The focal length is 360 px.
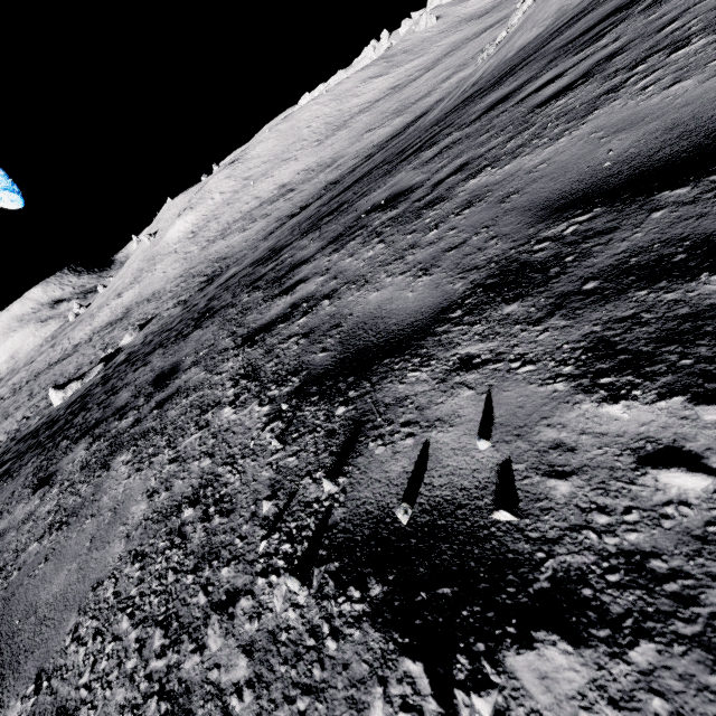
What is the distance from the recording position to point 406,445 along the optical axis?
49.3 inches

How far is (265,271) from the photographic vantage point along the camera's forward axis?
7812 millimetres

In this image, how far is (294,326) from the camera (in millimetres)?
3201

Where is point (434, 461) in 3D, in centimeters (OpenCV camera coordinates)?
(24, 33, 113)

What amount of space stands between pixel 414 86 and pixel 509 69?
157ft

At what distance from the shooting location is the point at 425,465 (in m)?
1.13

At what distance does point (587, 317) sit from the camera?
1198mm

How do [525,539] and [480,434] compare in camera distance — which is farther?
[480,434]

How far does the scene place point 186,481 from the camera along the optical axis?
2109 millimetres

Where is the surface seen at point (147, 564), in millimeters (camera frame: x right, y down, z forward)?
(-991, 970, 1682)

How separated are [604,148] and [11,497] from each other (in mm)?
8061

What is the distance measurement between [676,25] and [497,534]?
461 centimetres

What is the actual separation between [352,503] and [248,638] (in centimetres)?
47

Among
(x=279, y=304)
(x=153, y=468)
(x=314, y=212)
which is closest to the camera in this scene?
(x=153, y=468)

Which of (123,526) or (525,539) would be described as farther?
(123,526)

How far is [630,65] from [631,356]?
11.5ft

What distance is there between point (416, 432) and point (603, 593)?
26.7 inches

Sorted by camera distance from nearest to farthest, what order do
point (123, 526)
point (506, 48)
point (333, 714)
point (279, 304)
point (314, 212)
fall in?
point (333, 714) → point (123, 526) → point (279, 304) → point (506, 48) → point (314, 212)

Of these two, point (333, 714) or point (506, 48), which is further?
point (506, 48)

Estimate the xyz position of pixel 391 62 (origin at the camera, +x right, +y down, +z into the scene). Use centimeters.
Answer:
(619, -5553, 6719)

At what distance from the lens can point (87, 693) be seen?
1.27m

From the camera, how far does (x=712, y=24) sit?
256cm

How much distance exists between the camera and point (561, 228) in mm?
1729
